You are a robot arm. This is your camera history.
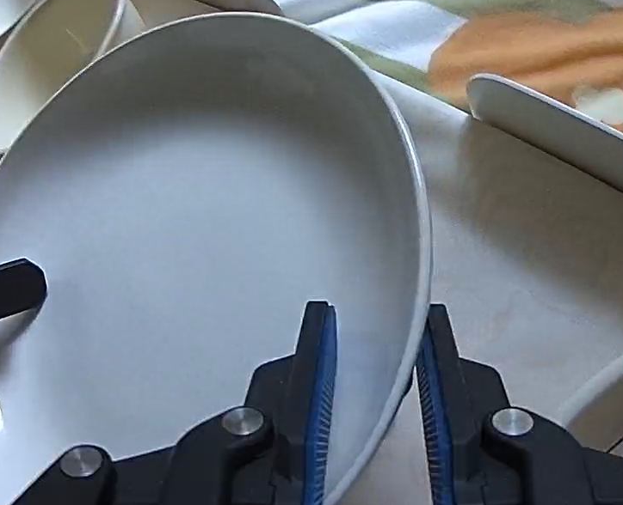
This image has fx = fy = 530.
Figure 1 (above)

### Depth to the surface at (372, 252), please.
around 0.133 m

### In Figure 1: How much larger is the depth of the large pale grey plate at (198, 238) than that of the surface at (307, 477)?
around 0.086 m

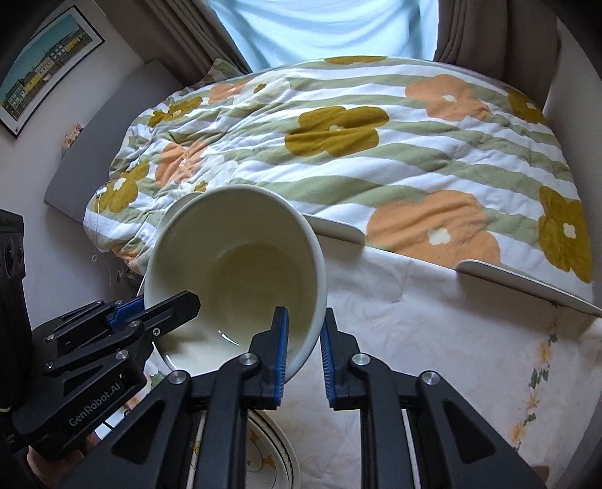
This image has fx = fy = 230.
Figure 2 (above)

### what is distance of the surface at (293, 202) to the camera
around 0.466 m

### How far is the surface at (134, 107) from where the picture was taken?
around 0.787 m

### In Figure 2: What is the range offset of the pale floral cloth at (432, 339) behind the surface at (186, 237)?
around 0.047 m

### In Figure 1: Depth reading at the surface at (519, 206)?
around 0.161 m

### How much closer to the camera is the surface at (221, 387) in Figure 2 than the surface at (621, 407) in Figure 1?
0.060 m

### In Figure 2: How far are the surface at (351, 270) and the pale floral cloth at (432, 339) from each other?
around 0.103 m

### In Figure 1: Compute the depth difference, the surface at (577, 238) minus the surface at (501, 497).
around 0.082 m

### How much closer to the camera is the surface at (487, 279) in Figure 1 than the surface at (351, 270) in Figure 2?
0.056 m

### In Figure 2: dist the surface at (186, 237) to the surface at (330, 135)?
around 0.510 m

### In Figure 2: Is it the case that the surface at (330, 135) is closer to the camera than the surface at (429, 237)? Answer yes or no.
no

